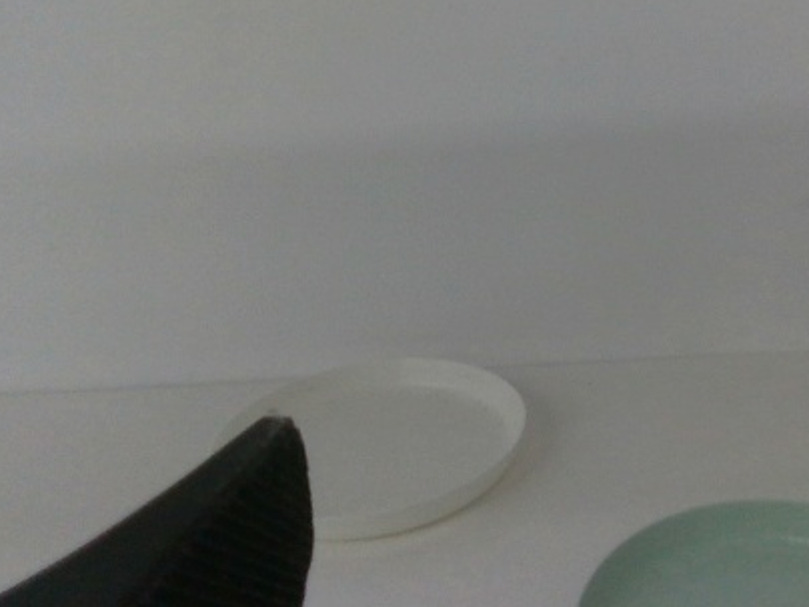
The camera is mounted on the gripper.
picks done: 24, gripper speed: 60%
### Should you shift left or right to be lined up with the green bowl at (735, 557)?
right

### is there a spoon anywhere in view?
No, there's no spoon in view.

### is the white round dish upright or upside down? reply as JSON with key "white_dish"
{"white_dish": "upright"}

### Distance the end effector must still advance to come level with the green bowl at (735, 557), in mm? Just the number.
268

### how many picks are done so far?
24 picks are done so far.

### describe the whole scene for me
A shallow white round dish sits on a pale surface in front of a plain light wall. Part of a pale green round dish shows at the lower right. A dark ribbed gripper finger pokes in from the lower left.

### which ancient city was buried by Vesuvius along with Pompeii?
Herculaneum

